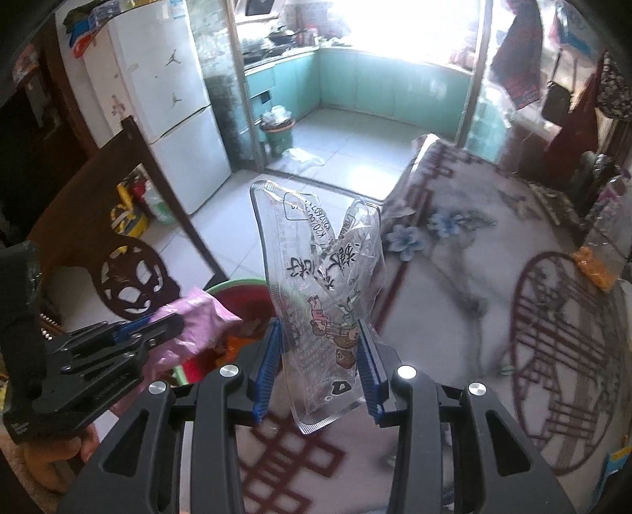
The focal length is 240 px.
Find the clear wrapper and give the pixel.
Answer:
(324, 301)

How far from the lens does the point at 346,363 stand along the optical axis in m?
0.120

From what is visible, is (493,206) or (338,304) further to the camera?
(493,206)

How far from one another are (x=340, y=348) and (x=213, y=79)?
177.5 cm

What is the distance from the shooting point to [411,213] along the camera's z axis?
36.6 cm

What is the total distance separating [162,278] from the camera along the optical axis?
459mm

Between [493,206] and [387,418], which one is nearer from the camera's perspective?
[387,418]

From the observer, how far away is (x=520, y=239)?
33.1 cm

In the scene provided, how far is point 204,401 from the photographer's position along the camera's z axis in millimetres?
61

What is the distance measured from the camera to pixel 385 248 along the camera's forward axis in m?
0.331

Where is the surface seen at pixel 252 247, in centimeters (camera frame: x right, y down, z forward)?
(-34.5, -10.2, 129.0)

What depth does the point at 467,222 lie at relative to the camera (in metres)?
0.353

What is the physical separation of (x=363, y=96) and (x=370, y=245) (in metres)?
2.646

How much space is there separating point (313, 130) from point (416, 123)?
107.3 cm

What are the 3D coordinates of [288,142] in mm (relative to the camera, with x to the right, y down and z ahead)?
(-216, -957, 1692)

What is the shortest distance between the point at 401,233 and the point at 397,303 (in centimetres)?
11.4

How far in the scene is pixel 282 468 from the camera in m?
0.188

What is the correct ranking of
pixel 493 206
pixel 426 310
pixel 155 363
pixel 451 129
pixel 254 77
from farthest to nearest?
pixel 451 129 > pixel 254 77 > pixel 493 206 > pixel 426 310 > pixel 155 363
